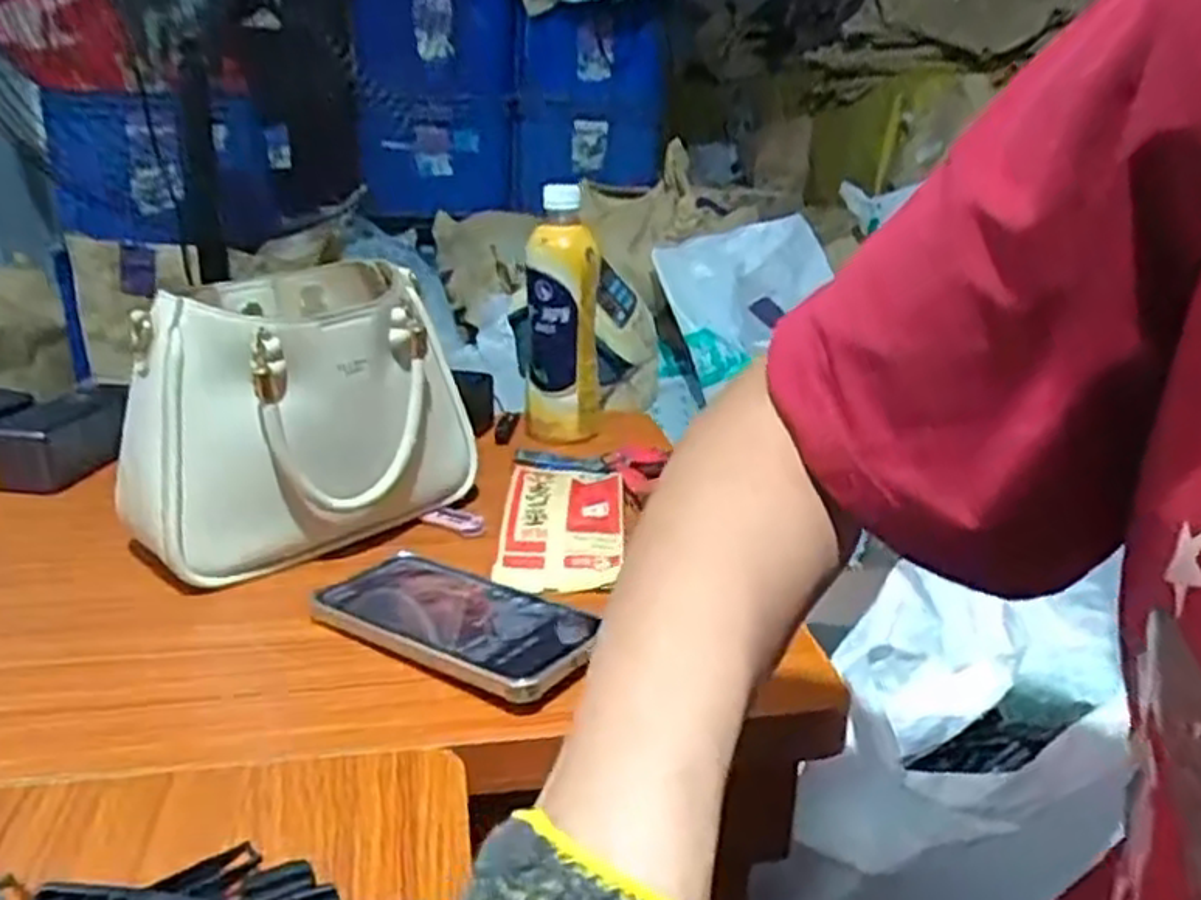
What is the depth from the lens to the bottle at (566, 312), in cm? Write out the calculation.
Edge pixels: (563, 183), (561, 442)
Real span across the line of sight ≈ 22.6 cm
Span in the image = √((563 - 561)² + (442 - 183)²) = 259 px
Focal length ≈ 970 px
Distance from the camera = focal length × real span / span in the image = 970 × 22.6 / 259 = 84.6 cm
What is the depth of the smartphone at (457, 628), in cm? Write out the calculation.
Edge pixels: (323, 588), (575, 672)
Real span across the line of sight ≈ 15.1 cm
Span in the image = √((575 - 323)² + (672 - 588)²) = 266 px
Distance from the camera = focal length × real span / span in the image = 970 × 15.1 / 266 = 55.1 cm
